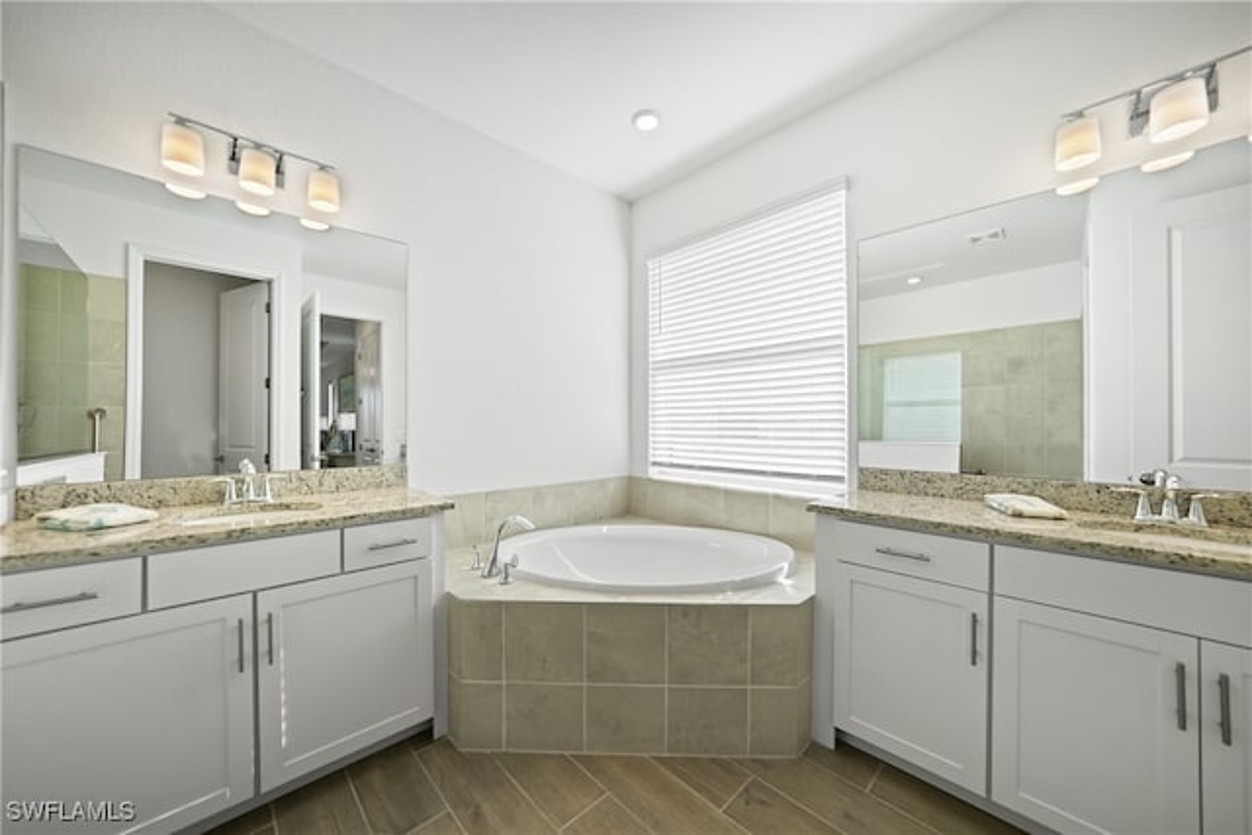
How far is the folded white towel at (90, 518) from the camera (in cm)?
136.0
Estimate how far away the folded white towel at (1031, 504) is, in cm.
159.6
